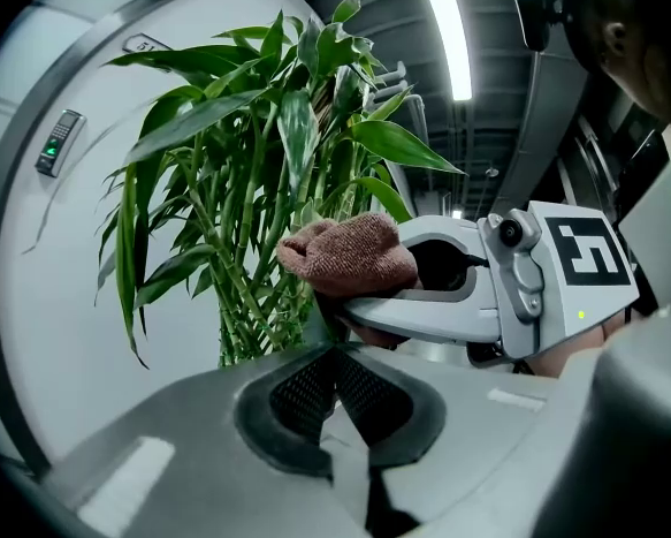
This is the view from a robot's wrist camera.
Looking at this photo, what's the depth of point (358, 126)?
A) 0.840 m
B) 0.141 m
C) 0.256 m
D) 0.463 m
C)
The cloth at (347, 255) is how far from the camera?
A) 0.078 m
B) 0.040 m
C) 0.028 m
D) 0.056 m
A)
What is the depth separation between point (291, 105) and point (457, 160), the farther of the two?
A) 1.993 m
B) 0.534 m
C) 3.851 m
D) 1.032 m
A)
Who's closer to the camera, point (405, 278) or point (275, 228)?
A) point (405, 278)
B) point (275, 228)
A)
